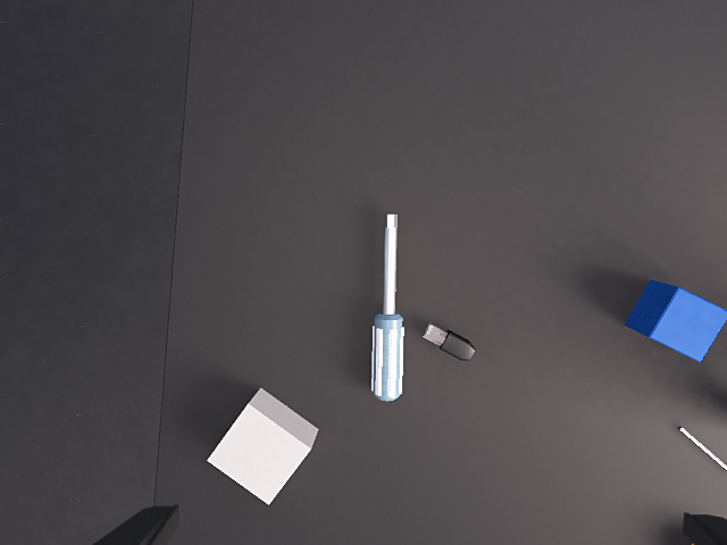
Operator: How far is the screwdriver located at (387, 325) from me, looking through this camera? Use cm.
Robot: around 35.9 centimetres
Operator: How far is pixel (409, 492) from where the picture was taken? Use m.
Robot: around 0.397 metres
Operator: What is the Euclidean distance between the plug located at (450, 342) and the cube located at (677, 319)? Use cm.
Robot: around 15.3 centimetres
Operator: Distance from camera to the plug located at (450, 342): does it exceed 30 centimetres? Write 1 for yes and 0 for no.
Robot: 1
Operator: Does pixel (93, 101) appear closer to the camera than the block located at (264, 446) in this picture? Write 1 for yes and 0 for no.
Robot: 0
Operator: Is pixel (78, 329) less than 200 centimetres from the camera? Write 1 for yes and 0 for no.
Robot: 1
